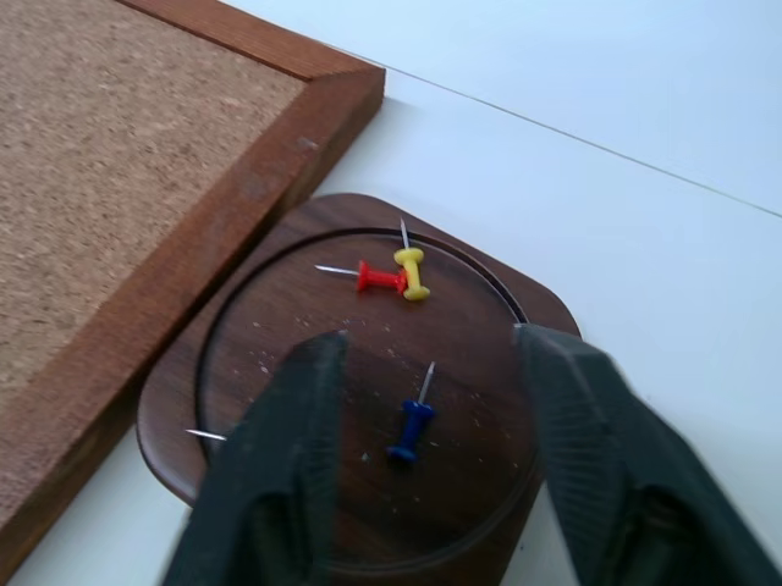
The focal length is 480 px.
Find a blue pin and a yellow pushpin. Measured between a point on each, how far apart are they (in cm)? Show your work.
Blue pin: at (419, 412), depth ~ 11.0 cm
Yellow pushpin: at (408, 256), depth ~ 12.8 cm
Gap across the image ~ 3.7 cm
Depth gap = 12.8 - 11.0 = 1.8 cm
Straight-line distance = sqrt(gap across the image**2 + depth gap**2) = sqrt(3.7**2 + 1.8**2) = 4.1 cm
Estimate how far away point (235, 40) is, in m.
0.164
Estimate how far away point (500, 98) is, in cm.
17.4
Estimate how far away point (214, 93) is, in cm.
15.3
